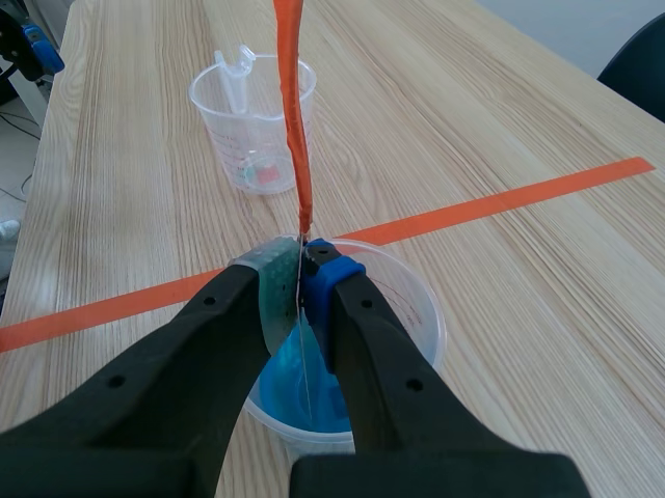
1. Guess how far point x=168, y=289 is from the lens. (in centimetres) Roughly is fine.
approximately 29 centimetres
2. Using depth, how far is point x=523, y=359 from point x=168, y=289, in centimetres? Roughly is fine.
approximately 24 centimetres
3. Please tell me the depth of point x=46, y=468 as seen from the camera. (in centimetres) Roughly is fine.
approximately 4 centimetres
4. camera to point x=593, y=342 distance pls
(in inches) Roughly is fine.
approximately 10 inches
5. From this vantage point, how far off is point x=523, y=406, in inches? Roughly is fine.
approximately 9 inches
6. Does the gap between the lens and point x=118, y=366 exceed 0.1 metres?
no
